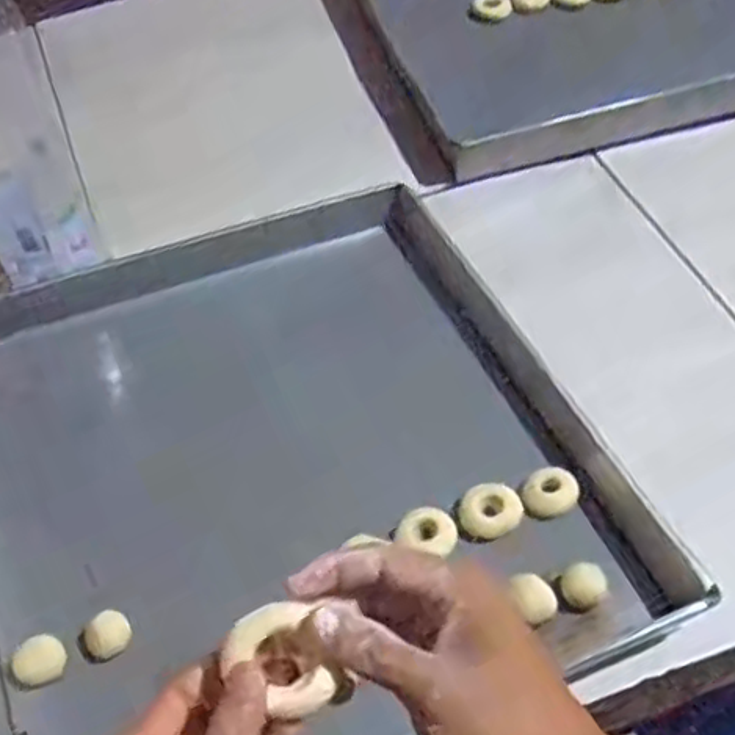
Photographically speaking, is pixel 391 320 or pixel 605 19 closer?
pixel 391 320

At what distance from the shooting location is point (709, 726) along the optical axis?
4.585 feet

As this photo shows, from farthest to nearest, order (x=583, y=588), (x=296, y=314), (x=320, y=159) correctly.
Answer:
(x=320, y=159)
(x=296, y=314)
(x=583, y=588)

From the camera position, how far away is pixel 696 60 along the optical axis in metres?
1.08

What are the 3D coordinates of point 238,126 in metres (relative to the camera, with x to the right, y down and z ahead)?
(-0.175, -0.327, 1.222)

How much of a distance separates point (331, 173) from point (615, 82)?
0.38 metres

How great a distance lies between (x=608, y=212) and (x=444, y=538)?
0.36 m

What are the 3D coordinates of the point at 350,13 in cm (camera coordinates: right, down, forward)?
(-2.2, -42.5, 109.6)

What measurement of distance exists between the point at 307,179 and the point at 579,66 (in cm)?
37.5

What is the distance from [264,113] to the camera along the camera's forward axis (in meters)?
1.21

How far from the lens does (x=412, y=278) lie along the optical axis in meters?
0.77

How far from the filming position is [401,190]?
2.689 feet

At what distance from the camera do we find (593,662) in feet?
2.01

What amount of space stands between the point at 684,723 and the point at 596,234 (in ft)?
3.04

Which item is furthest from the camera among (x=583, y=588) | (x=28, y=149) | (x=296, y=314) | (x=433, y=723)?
(x=296, y=314)

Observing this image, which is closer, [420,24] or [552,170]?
[552,170]

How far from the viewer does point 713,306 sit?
2.556 feet

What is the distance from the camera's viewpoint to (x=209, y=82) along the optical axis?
119.4cm

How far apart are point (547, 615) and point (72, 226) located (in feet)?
1.60

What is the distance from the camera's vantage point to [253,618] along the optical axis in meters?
0.38

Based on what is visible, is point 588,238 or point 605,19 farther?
point 605,19

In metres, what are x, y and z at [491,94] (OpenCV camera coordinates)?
(0.158, -0.349, 1.172)

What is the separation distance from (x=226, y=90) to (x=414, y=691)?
3.282 ft
